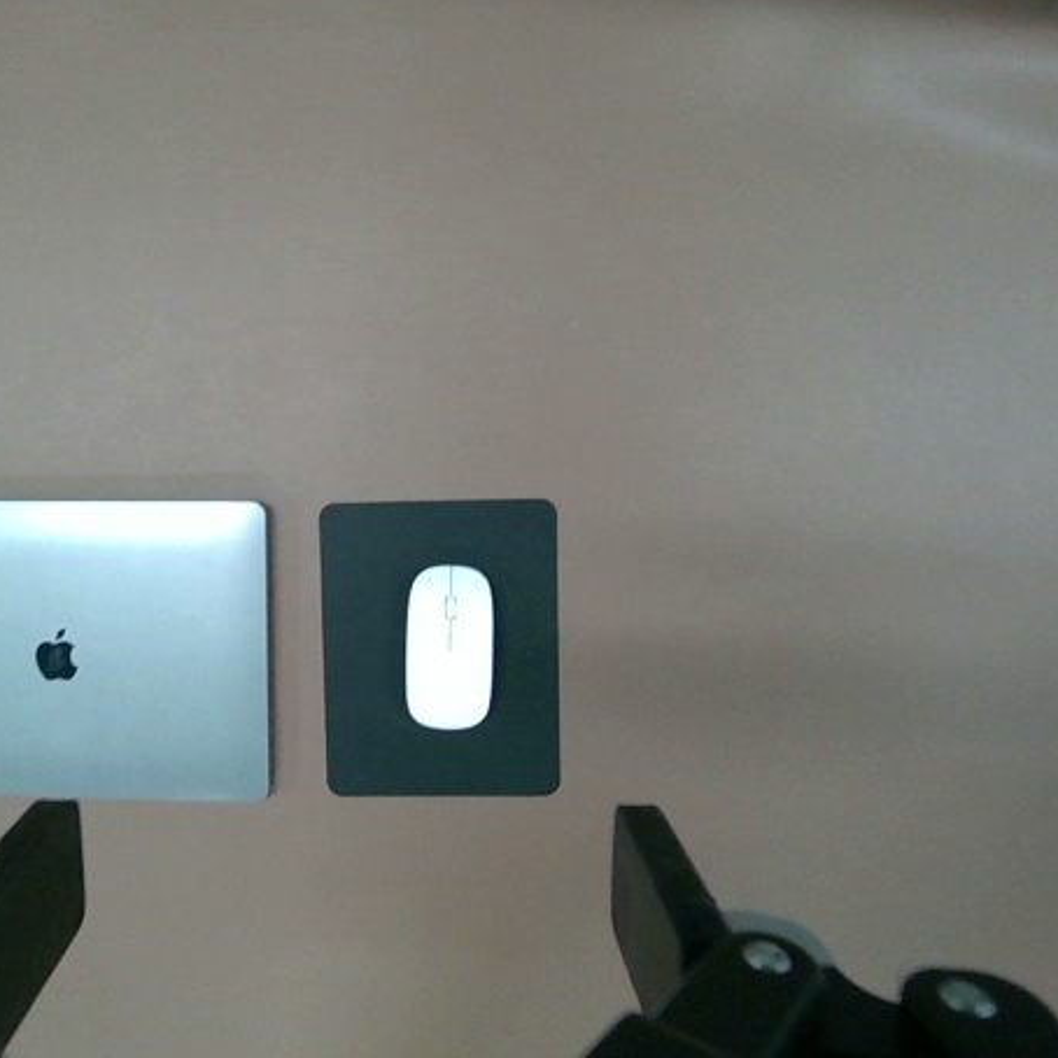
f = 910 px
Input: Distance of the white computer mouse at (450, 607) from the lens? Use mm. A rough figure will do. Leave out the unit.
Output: 623
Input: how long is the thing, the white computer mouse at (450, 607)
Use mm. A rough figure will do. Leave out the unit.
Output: 115
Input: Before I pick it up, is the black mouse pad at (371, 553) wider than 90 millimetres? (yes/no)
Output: yes
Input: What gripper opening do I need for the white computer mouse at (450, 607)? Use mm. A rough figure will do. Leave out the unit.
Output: 59
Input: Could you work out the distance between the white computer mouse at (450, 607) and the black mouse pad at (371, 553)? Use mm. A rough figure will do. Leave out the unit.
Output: 66
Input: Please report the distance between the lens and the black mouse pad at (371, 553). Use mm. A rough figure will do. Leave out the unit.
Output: 629
